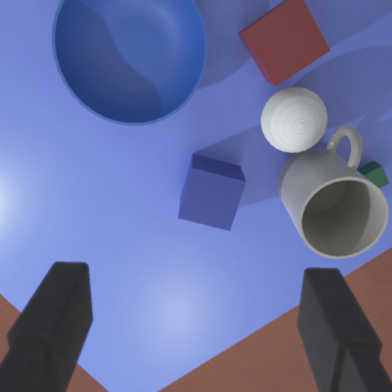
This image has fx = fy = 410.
Input: How far into the scene is the cube at <284, 40>, counting from the camera (meters)? Roughly is fine. Tell me briefly.
Output: About 0.38 m.
Input: Estimate the distance between the camera and the mug at <337, 205>. [meters] Roughly is fine. Tell me briefly.
Output: Somewhere near 0.48 m.
Input: I need the actual distance from the ball at <294, 119> to the bowl at <130, 56>, not the on-screen one. [meters] Roughly is fine. Tell me briefly.
Output: 0.18 m or so.
Input: Okay, the ball at <294, 119> versus pixel <132, 363>: which one's closer to the camera? Tell me briefly.
Output: It's the ball at <294, 119>.
Input: What is the true 3D distance from the block at <212, 192> to the cube at <284, 40> (meters)? Roughly is fine. Tell me briefly.
Output: approx 0.16 m
Input: Depth of pixel <233, 301> from the viewer (meters)? Roughly is fine. Tell me briefly.
Output: Roughly 0.54 m.
